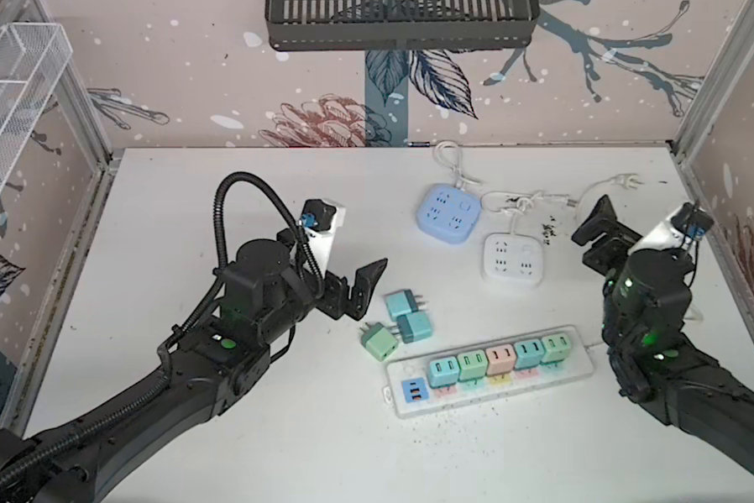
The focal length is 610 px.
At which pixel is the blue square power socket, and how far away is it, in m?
(445, 212), 1.089 m
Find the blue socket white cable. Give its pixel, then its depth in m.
(458, 177), 1.165 m
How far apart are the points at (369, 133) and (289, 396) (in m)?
0.57
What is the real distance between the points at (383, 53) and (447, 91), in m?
0.16
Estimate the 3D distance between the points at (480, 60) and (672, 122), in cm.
42.9
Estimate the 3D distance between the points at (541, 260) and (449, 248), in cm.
15.6
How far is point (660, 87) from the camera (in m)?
1.17
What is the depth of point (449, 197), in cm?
110.6
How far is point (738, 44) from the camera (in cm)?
105.7
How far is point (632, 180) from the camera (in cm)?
114.7
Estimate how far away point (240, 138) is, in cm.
126.3
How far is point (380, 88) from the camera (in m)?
1.18
